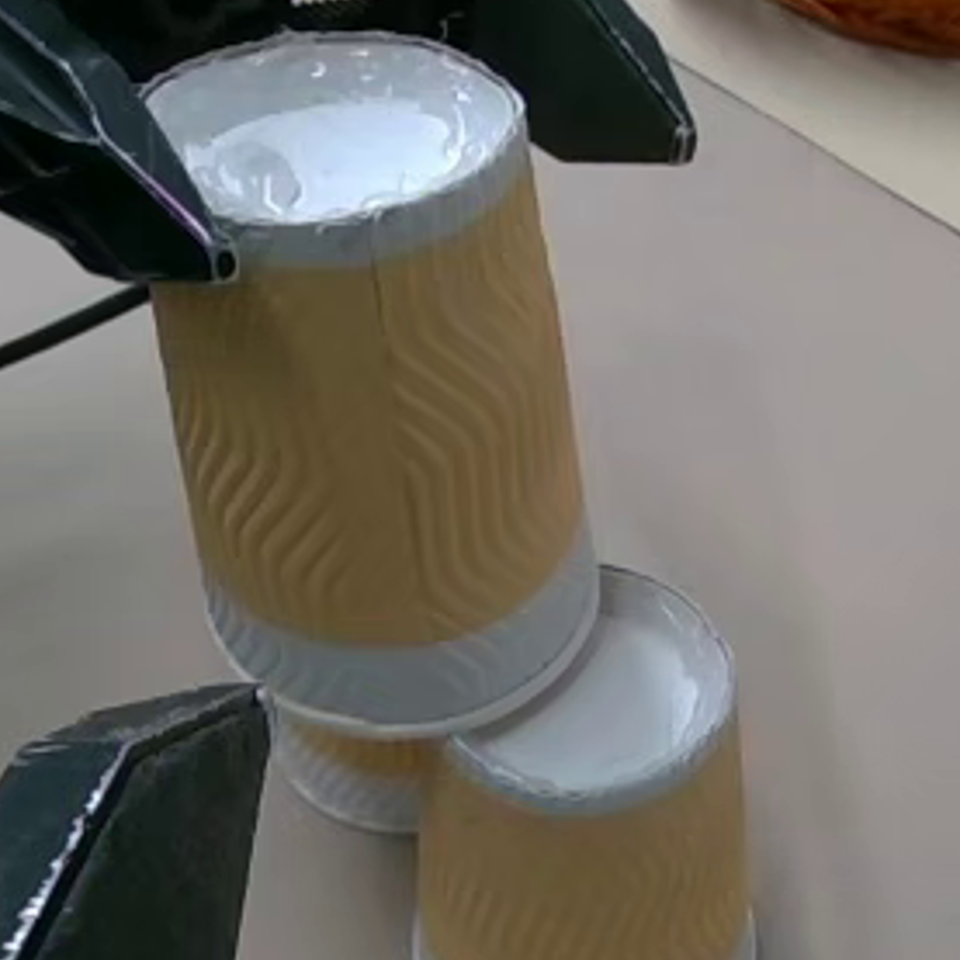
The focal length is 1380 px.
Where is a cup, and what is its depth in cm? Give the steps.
Position in the image: (587, 947)
Edge pixels: (419, 846), (744, 820)
Size in pixels = √((744 - 419)² + (846 - 820)²) = 326 px
Real size ≈ 5.7 cm
Distance = focal length · real size / size in pixels = 1380 · 5.7 / 326 = 24.1 cm
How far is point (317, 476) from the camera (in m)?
0.193
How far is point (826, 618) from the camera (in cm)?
35.4
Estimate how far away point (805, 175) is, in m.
0.507
